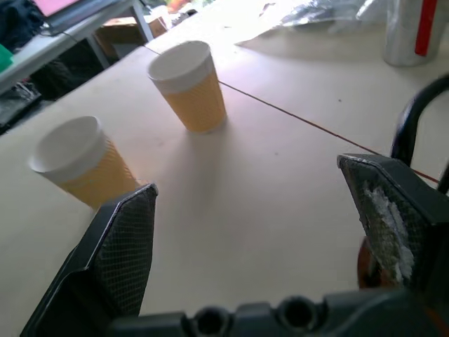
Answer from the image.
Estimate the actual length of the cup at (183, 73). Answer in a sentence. I'd put the cup at (183, 73) at 98 mm.
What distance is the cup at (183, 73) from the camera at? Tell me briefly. Roughly 275 mm from the viewpoint.
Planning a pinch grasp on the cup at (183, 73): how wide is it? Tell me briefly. About 60 mm across.
